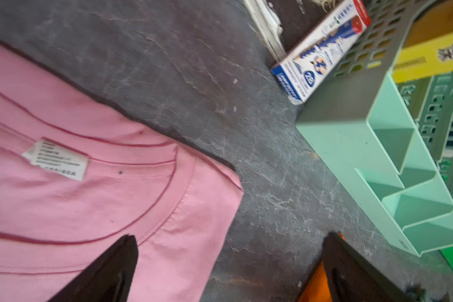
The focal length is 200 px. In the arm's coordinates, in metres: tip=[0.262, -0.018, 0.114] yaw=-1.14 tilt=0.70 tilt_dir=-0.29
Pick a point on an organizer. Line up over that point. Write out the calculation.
Organizer: pixel (356, 124)
Where the gripper would land: (179, 195)
Offset right in the picture ≈ 0.155 m
Offset up in the picture ≈ 0.060 m
Picture right, in the arm's axes = (cos(yaw), sin(yaw)) = (cos(-1.14), sin(-1.14)) = (0.418, -0.909)
Picture up, in the arm's axes = (-sin(yaw), cos(yaw)) = (0.909, 0.418)
Move = offset right × picture right + offset up × picture up = 0.155 × (0.418, -0.909) + 0.060 × (0.909, 0.418) = (0.119, -0.116) m
Target = tip + move = (0.262, -0.018) + (0.119, -0.116) = (0.381, -0.134) m
Length of the move = √(0.119² + (-0.116)²) = 0.166 m
Already lined up (within 0.02 m)? 0.166 ≥ 0.02, so no
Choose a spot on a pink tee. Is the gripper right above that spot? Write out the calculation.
Pink tee: pixel (34, 222)
Where the gripper would land: (179, 195)
Offset right in the picture ≈ -0.097 m
Offset up in the picture ≈ -0.005 m
Picture right, in the arm's axes = (cos(yaw), sin(yaw)) = (cos(-1.14), sin(-1.14)) = (0.418, -0.909)
Picture up, in the arm's axes = (-sin(yaw), cos(yaw)) = (0.909, 0.418)
Move = offset right × picture right + offset up × picture up = -0.097 × (0.418, -0.909) + (-0.005) × (0.909, 0.418) = (-0.045, 0.086) m
Target = tip + move = (0.262, -0.018) + (-0.045, 0.086) = (0.217, 0.068) m
Length of the move = √((-0.045)² + 0.086²) = 0.097 m
Lined up (within 0.02 m)? 0.097 ≥ 0.02, so no
